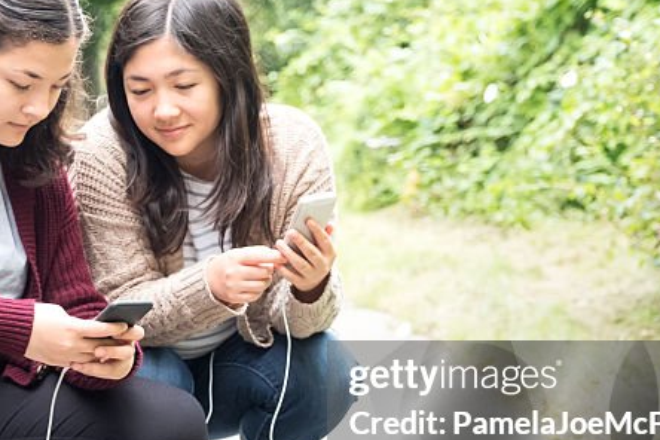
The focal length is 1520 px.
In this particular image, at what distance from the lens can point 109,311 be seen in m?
2.85

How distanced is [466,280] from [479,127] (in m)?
3.66

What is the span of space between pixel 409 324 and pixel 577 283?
0.85 meters

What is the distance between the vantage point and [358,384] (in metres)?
3.90

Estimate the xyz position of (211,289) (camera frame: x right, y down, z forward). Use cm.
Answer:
(-25, 15, 326)

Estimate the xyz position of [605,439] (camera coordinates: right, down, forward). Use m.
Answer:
(0.86, 0.69, 4.89)

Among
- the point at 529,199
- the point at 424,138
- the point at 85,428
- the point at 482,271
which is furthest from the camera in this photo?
the point at 424,138

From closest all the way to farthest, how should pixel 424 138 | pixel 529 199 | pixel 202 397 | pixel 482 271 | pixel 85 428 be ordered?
pixel 85 428
pixel 202 397
pixel 482 271
pixel 529 199
pixel 424 138

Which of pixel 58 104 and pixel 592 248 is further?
pixel 592 248

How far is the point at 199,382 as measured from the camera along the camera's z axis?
3.66 metres

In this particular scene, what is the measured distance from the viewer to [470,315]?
6772 millimetres

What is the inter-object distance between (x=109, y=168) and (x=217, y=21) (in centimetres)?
43

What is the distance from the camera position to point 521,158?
1008cm

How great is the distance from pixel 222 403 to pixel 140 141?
66 centimetres

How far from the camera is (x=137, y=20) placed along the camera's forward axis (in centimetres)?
340

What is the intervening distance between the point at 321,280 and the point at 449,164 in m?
7.98

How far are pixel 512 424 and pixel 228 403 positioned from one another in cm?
185

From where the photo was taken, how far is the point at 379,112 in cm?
1255

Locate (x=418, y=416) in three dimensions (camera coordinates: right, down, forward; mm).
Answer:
(320, 719, 5595)

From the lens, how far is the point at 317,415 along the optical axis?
355 centimetres

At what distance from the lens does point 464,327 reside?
6536 millimetres

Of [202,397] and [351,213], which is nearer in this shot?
[202,397]

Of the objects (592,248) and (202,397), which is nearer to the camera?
(202,397)
